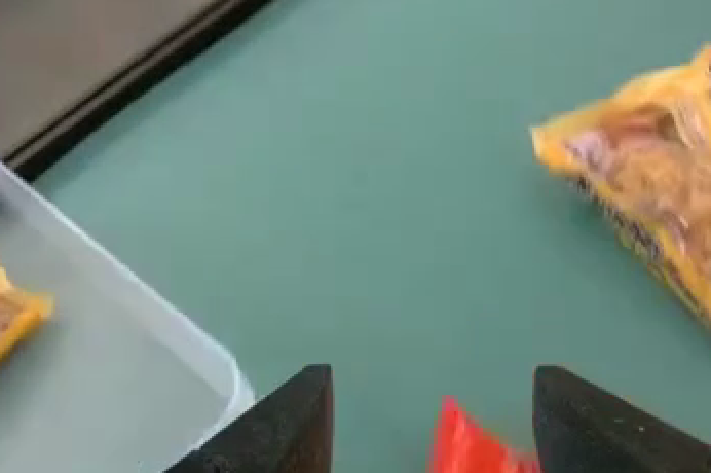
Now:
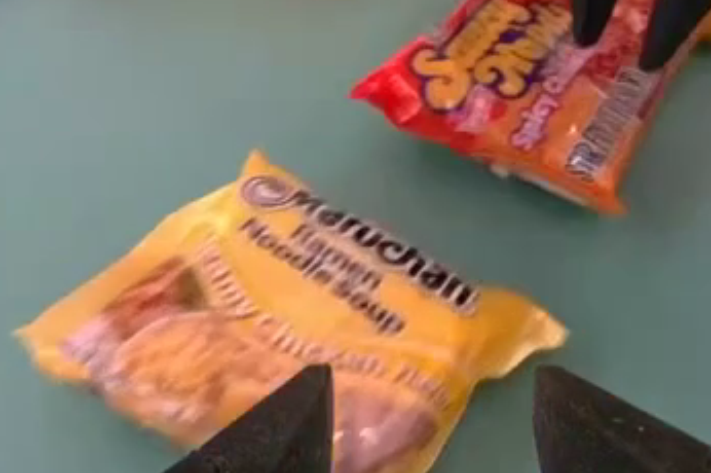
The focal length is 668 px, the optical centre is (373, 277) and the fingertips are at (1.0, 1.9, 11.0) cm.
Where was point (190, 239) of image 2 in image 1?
[661, 93]
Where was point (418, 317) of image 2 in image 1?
out of view
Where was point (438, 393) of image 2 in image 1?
out of view
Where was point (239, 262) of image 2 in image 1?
[704, 114]
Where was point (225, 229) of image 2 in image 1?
[691, 90]
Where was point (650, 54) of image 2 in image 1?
out of view
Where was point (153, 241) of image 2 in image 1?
[632, 89]
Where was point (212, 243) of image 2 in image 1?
[684, 98]
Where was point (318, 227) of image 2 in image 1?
out of view
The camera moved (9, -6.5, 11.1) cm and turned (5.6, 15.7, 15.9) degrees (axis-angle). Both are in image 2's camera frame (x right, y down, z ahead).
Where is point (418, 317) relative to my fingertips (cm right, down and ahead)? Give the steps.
Match in image 1: out of view, so can't triangulate
Depth by eye ~ 22.1 cm
Right of the camera = (x - centre x) * depth / focal length = (418 - 373) * 22.1 / 668 = 1.5 cm
Down from the camera = (y - centre y) * depth / focal length = (317 - 277) * 22.1 / 668 = 1.3 cm
Offset = (right, down, depth) - fingertips = (1.5, 1.3, 22.1) - (1.0, 1.9, 11.0) = (0.5, -0.6, 11.1) cm
Would the fingertips close on that exact spot? no
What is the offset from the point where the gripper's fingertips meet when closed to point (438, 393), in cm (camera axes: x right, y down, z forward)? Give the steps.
Match in image 1: out of view, so can't triangulate
Depth by eye ~ 20.8 cm
Right of the camera = (x - centre x) * depth / focal length = (438 - 373) * 20.8 / 668 = 2.0 cm
Down from the camera = (y - centre y) * depth / focal length = (393 - 277) * 20.8 / 668 = 3.6 cm
Offset = (right, down, depth) - fingertips = (2.0, 3.6, 20.8) - (1.0, 1.9, 11.0) = (1.0, 1.7, 9.8) cm
Would the fingertips close on that exact spot? no
